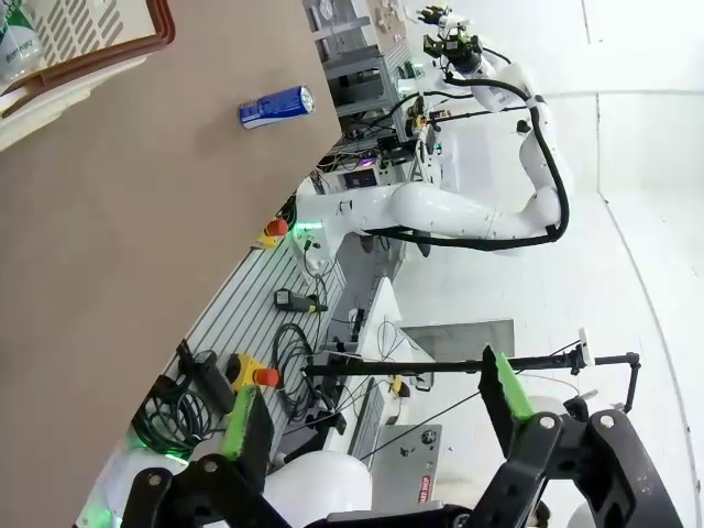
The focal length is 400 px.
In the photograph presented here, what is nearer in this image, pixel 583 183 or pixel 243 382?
pixel 243 382

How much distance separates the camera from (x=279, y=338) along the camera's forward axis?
3.236 feet

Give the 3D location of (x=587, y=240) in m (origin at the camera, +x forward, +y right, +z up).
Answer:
(3.390, 2.198, 0.408)

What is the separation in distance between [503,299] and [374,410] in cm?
242.2

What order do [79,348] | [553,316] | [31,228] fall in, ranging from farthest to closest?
1. [553,316]
2. [79,348]
3. [31,228]

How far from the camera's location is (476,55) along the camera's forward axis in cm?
88.4

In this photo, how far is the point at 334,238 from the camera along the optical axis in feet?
3.57

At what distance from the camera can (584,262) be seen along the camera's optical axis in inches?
125.45

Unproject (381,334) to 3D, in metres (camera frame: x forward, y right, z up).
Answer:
(1.391, 0.076, -0.184)

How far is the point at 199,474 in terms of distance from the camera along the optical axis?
93 mm

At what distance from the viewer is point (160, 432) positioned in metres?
0.54

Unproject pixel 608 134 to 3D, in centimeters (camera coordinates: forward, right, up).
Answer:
(346.5, 265.6, 157.7)

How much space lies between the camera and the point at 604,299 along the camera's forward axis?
2774 mm

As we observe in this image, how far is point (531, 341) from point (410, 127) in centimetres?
184.9

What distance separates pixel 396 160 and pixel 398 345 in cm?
210.4

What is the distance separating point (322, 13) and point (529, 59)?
2135 mm

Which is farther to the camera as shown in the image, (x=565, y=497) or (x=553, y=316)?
(x=553, y=316)

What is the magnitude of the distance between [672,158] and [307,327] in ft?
14.40

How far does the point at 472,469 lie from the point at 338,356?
1.44 meters

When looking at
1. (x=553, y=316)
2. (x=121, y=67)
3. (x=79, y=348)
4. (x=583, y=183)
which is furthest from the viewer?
(x=583, y=183)

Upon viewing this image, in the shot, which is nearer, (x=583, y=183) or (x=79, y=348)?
(x=79, y=348)

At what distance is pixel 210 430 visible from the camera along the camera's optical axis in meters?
0.68

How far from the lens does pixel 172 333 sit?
49.9 centimetres
